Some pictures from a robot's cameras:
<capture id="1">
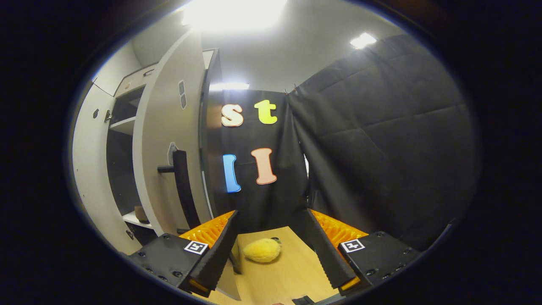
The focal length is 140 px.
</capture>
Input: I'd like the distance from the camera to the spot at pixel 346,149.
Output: 67.4 cm
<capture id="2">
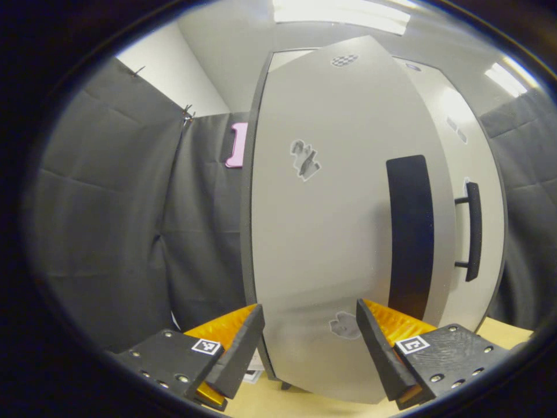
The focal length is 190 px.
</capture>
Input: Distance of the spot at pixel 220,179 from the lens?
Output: 101.2 cm
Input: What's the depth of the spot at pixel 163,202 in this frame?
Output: 91.7 cm
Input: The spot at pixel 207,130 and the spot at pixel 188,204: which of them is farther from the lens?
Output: the spot at pixel 207,130
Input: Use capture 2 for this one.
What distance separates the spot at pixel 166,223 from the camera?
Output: 90.5 cm
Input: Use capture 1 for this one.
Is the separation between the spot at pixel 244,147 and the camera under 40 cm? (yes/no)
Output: no
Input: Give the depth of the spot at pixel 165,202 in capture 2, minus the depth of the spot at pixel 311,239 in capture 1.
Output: 83.4 cm
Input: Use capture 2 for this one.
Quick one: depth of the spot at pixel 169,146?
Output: 98.2 cm
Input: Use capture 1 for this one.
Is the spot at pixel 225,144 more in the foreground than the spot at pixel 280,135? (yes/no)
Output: yes
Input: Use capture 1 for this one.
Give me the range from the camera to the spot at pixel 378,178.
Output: 48.4 cm
